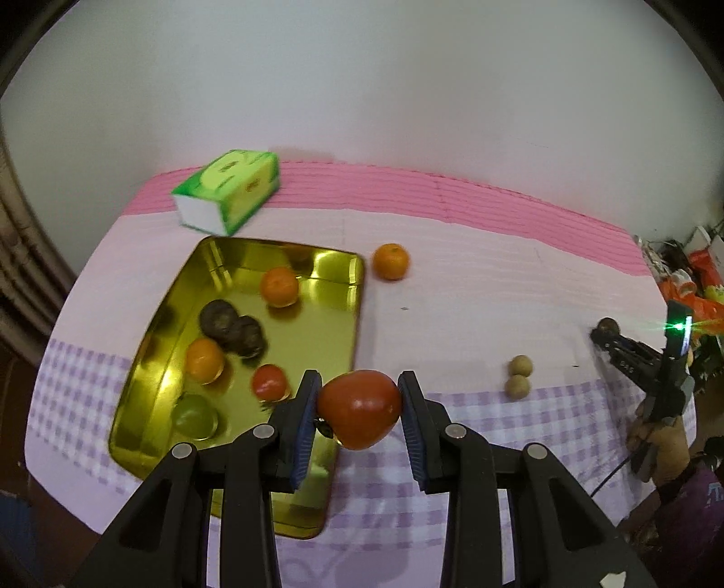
Determine whether point 136,191 is positioned at a distance of less than 0.8 metres from the camera. (yes/no)
yes

Determine whether point 302,471 is positioned at a distance of less than 0.037 metres from the camera. (yes/no)
no

Determine whether point 419,249 is positioned at a distance of less than 0.2 metres from the camera. (yes/no)
no

Determine whether point 416,248 is positioned at a distance of less than 0.7 metres from the camera. (yes/no)
yes

Determine whether point 568,220 is positioned at a distance of less than 0.3 metres from the camera. (yes/no)
no

Determine whether point 593,325 is positioned at a distance of less than 0.6 metres from the camera. (yes/no)
yes

